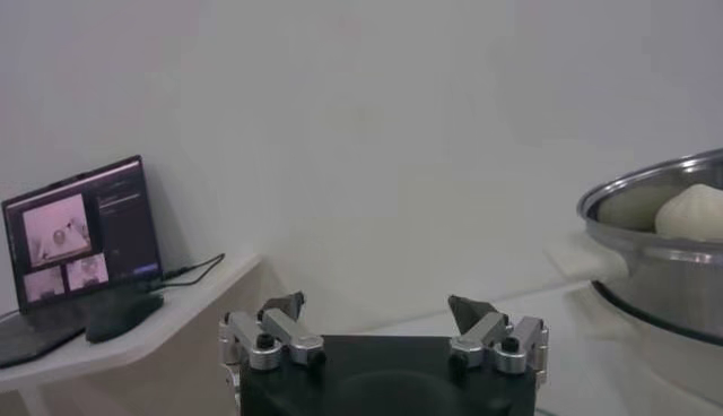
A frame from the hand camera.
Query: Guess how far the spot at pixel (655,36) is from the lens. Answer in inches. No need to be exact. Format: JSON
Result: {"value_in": 22}
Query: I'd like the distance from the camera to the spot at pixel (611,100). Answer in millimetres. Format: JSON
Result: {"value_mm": 592}
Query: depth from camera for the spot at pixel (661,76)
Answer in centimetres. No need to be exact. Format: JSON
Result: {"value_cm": 58}
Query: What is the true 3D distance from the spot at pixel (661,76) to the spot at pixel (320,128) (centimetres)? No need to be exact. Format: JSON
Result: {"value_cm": 55}
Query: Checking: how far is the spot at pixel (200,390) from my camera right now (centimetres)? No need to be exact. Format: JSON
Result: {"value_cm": 80}
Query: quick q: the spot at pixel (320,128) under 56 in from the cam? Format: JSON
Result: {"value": true}
